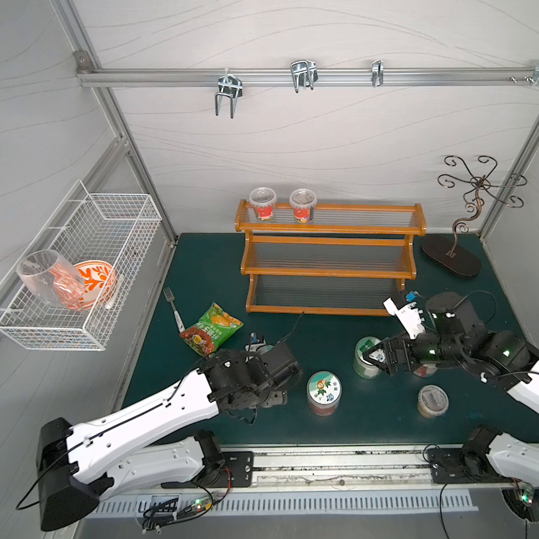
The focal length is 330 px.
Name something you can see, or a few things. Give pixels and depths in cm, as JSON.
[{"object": "orange patterned bowl", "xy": [99, 278], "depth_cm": 69.0}, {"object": "white handled fork", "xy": [170, 296], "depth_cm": 106.4}, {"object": "metal single hook", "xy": [377, 76], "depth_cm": 80.4}, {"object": "clear glass cup", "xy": [43, 271], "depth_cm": 48.3}, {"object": "white wire basket", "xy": [70, 288], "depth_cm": 56.4}, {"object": "aluminium top rail", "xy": [85, 77], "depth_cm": 79.9}]
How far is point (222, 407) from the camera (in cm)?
48.6
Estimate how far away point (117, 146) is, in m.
0.91
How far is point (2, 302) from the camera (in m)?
0.57
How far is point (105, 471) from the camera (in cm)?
42.4
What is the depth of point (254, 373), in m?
0.56
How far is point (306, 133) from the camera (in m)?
0.96
